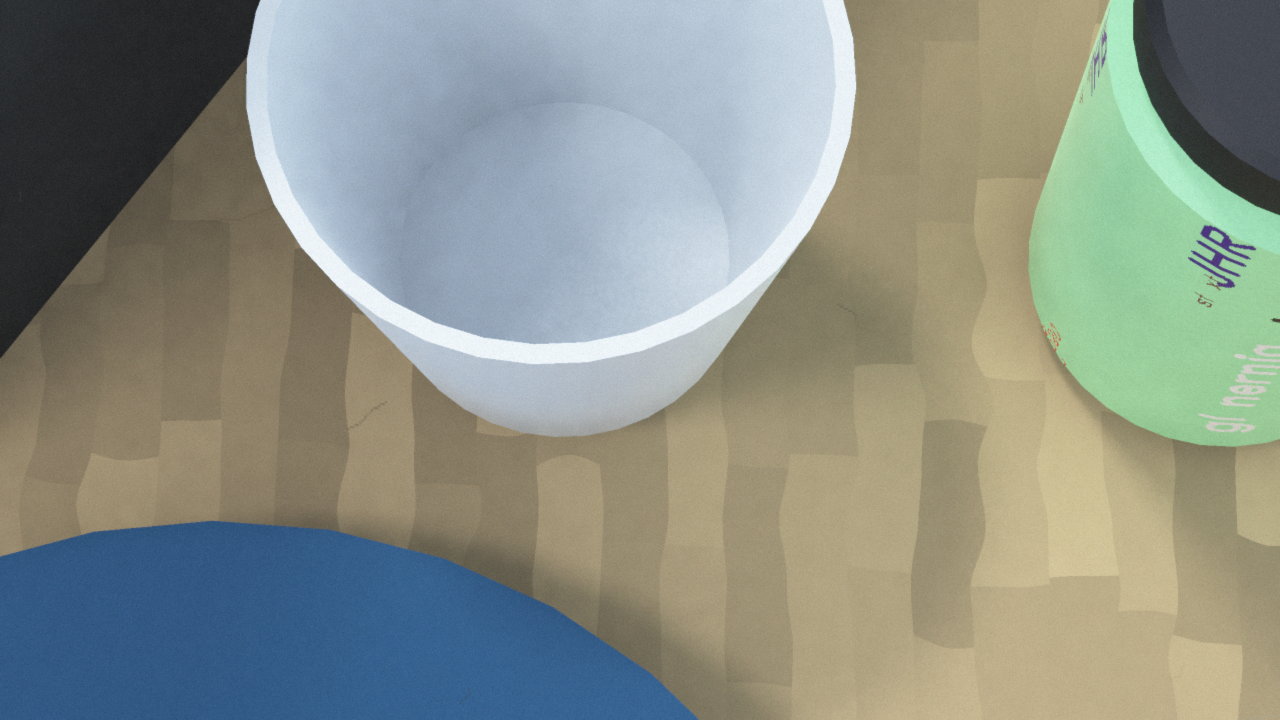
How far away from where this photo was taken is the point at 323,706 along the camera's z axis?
491mm

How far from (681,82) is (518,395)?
7.3 centimetres

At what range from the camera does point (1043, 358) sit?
1.713 ft

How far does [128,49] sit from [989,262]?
0.15 meters

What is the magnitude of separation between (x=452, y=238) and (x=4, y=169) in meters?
0.08

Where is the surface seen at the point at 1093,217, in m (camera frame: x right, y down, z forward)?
(0.070, -0.022, 0.462)

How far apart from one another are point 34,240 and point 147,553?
5.8 centimetres

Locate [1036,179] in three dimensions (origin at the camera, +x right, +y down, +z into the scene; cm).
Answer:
(7.0, -3.2, 53.2)

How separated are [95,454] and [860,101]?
0.15 meters

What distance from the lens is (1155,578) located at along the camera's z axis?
51.0cm

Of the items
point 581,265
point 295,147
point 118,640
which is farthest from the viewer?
point 581,265

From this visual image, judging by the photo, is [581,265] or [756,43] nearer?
[756,43]

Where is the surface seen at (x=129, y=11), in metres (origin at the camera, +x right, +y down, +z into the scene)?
(-0.082, -0.056, 0.482)

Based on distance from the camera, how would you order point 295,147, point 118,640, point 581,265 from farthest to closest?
1. point 581,265
2. point 118,640
3. point 295,147

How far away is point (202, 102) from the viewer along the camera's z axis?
0.53 meters

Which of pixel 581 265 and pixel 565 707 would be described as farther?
pixel 581 265

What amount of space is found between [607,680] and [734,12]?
4.30 inches

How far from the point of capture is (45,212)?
0.50 metres

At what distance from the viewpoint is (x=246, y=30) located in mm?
532

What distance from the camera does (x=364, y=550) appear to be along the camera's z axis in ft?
1.60

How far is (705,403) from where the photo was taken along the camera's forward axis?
20.46 inches

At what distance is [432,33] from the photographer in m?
0.50
